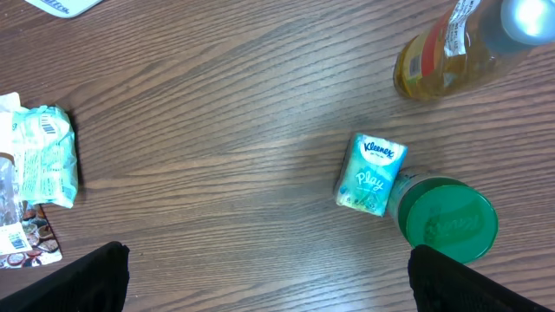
[request] Please report the left/right offset of the barcode at column 414, row 61 from the gripper. Roughly is fine.
[reply] 111 millimetres right
[request] How much lateral travel brings the tool tip in line with the green-lidded jar? Roughly is fine.
[reply] 129 millimetres right
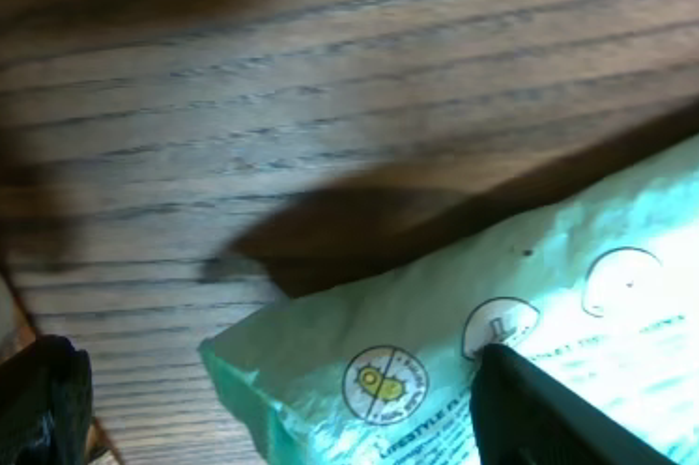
[request] Please report the left/right offset of the green packet from the gripper. Roughly is fine.
[reply] 65 millimetres right
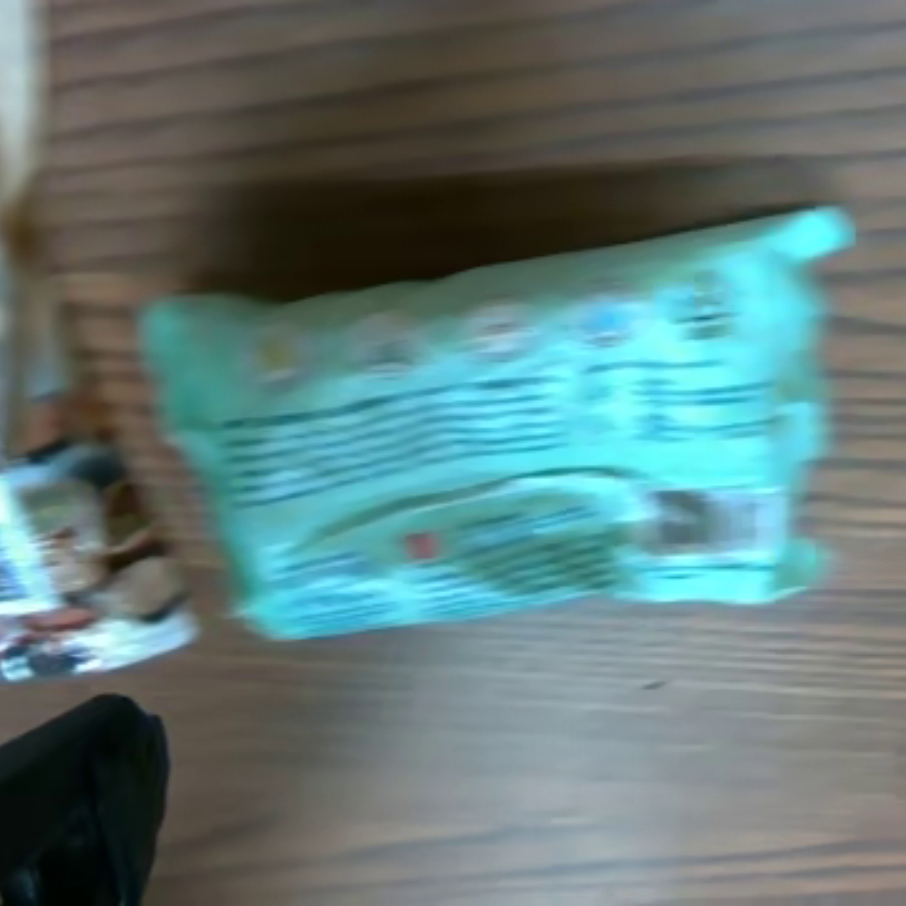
[request] Please report the left/right offset of the green packet from the gripper. Roughly is fine.
[reply] 4 millimetres left
